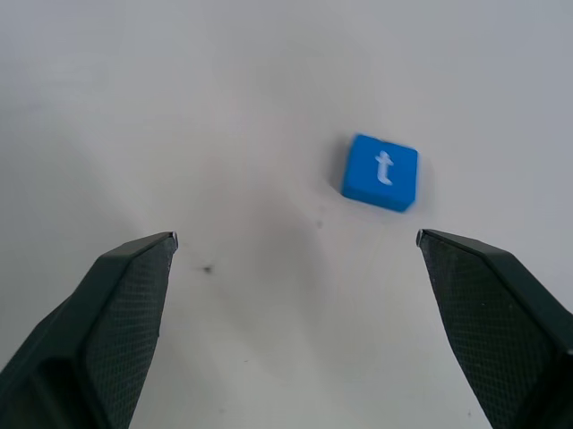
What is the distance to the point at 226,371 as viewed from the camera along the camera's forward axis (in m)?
0.124

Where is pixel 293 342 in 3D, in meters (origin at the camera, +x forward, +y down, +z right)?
(0.134, 0.049, 0.004)

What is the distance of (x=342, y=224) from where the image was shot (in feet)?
0.530

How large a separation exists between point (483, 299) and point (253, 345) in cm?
8.5

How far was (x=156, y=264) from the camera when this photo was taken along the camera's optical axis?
8.7 cm

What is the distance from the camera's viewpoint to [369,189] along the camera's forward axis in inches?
6.02

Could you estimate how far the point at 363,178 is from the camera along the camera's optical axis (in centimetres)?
15.5

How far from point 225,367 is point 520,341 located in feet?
0.308

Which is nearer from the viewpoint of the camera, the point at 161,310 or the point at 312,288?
the point at 161,310

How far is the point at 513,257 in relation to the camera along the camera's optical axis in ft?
0.237

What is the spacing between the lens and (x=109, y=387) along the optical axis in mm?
62

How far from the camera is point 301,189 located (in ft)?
0.553

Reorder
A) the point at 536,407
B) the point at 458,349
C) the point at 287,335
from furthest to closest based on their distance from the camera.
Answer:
1. the point at 287,335
2. the point at 458,349
3. the point at 536,407

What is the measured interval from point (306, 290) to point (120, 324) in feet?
0.289

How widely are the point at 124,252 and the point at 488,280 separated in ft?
0.248

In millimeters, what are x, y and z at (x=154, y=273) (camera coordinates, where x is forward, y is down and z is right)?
(85, 15, -31)

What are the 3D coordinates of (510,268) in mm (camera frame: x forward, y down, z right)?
(69, 11, 45)

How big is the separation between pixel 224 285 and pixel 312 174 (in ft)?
0.226

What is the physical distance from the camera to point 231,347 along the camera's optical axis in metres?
0.129

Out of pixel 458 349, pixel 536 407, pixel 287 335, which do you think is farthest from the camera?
pixel 287 335

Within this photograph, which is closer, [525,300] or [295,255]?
[525,300]

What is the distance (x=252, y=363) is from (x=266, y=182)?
8.0cm

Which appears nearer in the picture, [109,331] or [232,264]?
[109,331]
